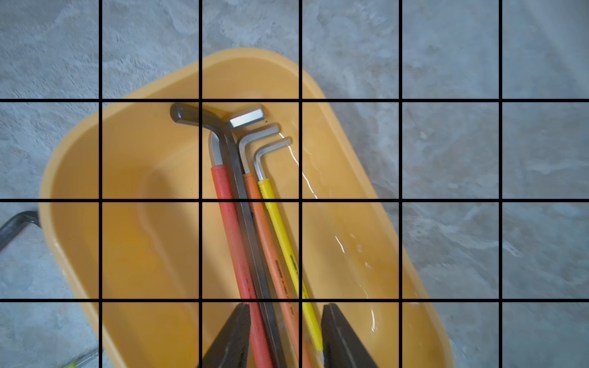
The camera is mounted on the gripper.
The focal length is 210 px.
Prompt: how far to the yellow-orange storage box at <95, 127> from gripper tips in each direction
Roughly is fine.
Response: The fingertips need to go 10 centimeters to the left, 7 centimeters up and 5 centimeters forward.

